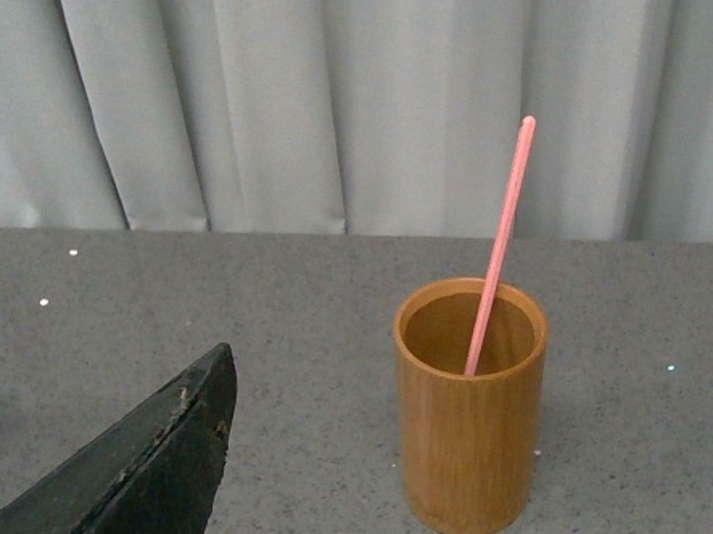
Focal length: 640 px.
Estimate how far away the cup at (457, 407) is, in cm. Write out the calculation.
Physical size ≈ 7.4 cm
Edges: (399, 407), (538, 407)
Apparent size = 538 − 399 = 139 px
Depth = focal length × physical size ÷ apparent size = 640 × 7.4 ÷ 139 = 34.1 cm
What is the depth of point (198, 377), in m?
0.088
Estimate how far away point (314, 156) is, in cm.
60.8
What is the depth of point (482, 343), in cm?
38.2
